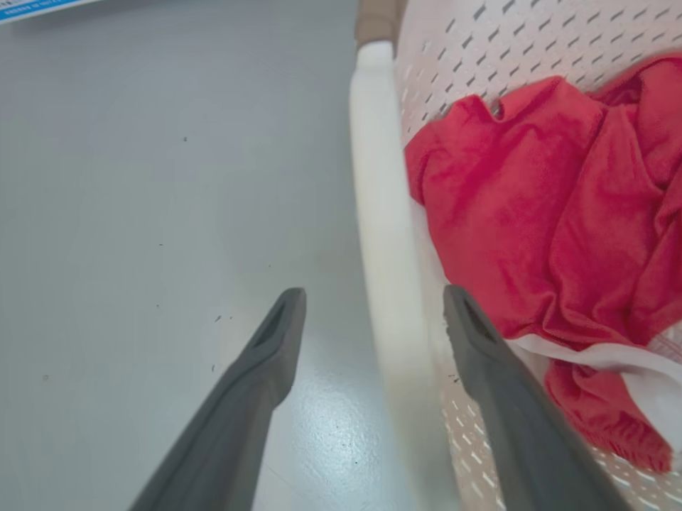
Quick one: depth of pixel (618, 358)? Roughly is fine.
About 142 millimetres
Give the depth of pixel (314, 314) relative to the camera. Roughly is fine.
About 228 millimetres
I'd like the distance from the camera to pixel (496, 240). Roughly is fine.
About 191 millimetres
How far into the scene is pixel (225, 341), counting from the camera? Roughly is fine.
About 232 millimetres
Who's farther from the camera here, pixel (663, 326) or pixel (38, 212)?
Pixel (38, 212)
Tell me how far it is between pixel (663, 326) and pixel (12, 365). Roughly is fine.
About 377 millimetres
